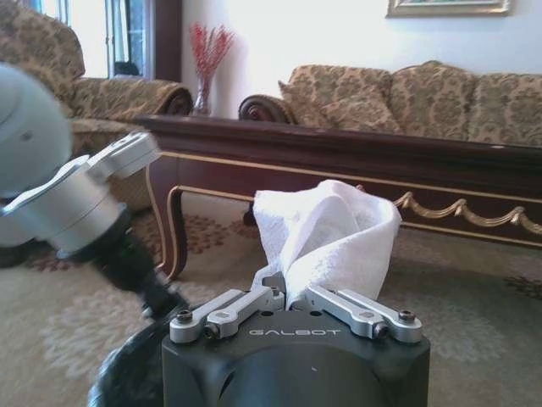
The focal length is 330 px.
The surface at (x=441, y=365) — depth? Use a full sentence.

From the lens, the surface at (x=441, y=365) is about 76.9 cm away.

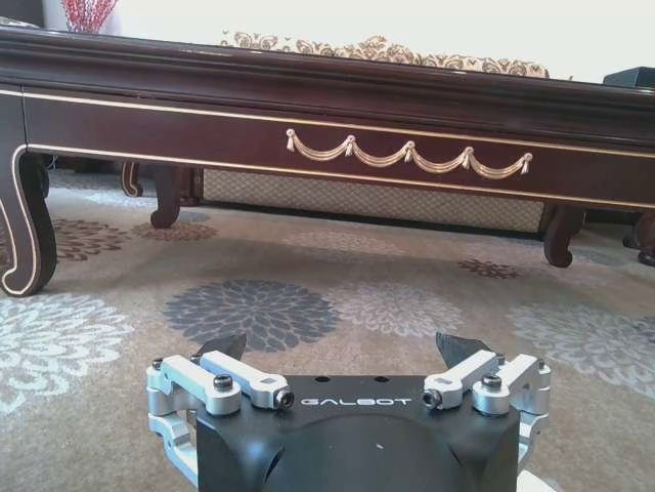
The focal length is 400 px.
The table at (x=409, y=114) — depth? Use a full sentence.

From the lens, the table at (x=409, y=114) is about 72.0 cm away.

